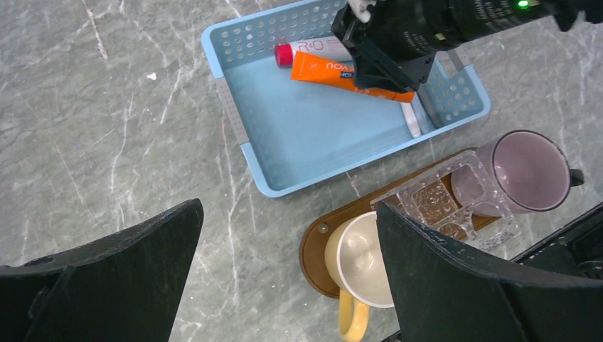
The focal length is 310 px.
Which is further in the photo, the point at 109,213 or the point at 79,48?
the point at 79,48

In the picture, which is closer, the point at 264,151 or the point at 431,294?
the point at 431,294

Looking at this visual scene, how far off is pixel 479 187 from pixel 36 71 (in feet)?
1.82

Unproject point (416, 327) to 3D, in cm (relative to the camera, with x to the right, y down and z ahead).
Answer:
(3.8, 5.0, 9.9)

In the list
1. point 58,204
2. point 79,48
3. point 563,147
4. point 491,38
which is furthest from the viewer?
point 491,38

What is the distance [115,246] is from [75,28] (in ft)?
1.53

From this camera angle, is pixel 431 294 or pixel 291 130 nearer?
pixel 431 294

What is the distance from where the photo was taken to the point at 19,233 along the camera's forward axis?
34.8cm

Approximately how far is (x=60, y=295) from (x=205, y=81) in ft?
1.29

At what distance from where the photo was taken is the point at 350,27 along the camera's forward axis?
9.64 inches

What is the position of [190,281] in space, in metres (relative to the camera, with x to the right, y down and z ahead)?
(-0.130, 0.127, 0.358)

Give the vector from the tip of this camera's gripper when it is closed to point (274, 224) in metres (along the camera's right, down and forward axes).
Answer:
(-0.026, 0.047, 0.236)

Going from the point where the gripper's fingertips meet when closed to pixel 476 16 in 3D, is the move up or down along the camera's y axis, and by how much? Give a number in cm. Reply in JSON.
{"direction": "up", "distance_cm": 11.7}

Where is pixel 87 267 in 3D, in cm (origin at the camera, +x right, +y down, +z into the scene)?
(-5.0, 2.2, 7.1)

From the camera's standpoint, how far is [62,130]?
0.38 metres

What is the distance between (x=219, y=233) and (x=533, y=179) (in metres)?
0.38

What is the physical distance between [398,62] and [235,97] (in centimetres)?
23.2

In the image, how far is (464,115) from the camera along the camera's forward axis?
391 mm

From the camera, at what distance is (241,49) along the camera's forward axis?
15.58 inches

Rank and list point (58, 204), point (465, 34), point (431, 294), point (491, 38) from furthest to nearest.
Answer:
1. point (491, 38)
2. point (58, 204)
3. point (465, 34)
4. point (431, 294)

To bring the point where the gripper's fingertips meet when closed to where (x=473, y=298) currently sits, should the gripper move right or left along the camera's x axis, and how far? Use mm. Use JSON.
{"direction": "right", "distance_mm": 44}

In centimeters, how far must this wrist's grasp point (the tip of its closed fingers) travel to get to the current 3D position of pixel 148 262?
6.7

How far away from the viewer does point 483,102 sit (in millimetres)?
363

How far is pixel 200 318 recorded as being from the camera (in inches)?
13.80

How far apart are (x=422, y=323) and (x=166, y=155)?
14.42 inches

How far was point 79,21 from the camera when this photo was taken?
0.41 metres

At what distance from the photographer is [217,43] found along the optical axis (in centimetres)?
36.6
